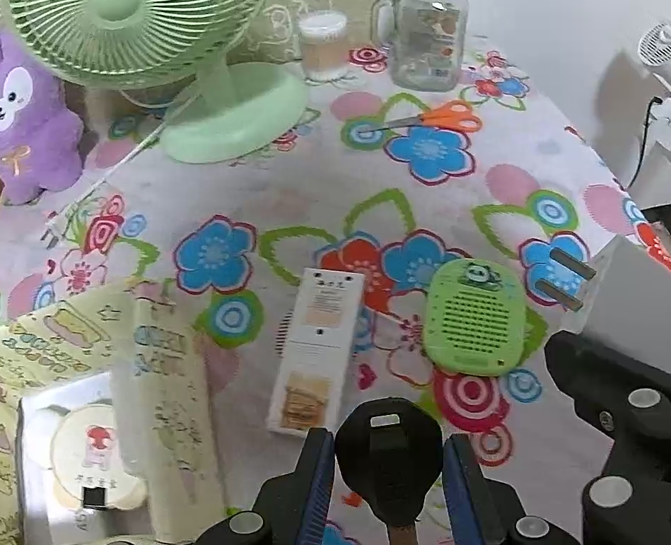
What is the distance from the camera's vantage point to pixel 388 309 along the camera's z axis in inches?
12.49

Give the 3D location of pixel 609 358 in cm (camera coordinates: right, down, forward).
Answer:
(6.8, 2.0, 9.1)

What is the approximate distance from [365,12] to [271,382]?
0.475m

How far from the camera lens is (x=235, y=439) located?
10.86 inches

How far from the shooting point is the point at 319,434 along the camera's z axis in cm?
11.2

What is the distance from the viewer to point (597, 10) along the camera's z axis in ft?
1.740

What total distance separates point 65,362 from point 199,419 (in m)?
0.118

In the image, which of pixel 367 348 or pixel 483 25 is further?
pixel 483 25

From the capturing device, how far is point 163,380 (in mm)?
217

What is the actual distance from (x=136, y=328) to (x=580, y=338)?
20.9 cm

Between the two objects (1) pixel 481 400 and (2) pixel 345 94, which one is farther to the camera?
(2) pixel 345 94

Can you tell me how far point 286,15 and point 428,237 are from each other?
0.358 meters

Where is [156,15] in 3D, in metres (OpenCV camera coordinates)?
(-0.131, -0.186, 0.253)

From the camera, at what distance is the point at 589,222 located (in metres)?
0.344

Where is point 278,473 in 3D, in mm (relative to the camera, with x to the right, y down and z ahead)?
(-39, 129, 261)

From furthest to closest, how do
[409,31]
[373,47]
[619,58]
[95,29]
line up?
[619,58], [373,47], [409,31], [95,29]

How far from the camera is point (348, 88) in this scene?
477mm

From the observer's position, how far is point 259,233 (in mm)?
369

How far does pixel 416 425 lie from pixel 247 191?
1.068 ft

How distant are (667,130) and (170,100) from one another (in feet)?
2.526

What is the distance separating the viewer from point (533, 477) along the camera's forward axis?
23.8 cm

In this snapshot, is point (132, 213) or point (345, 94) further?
point (345, 94)

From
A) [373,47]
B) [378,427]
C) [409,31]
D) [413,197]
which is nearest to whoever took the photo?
[378,427]
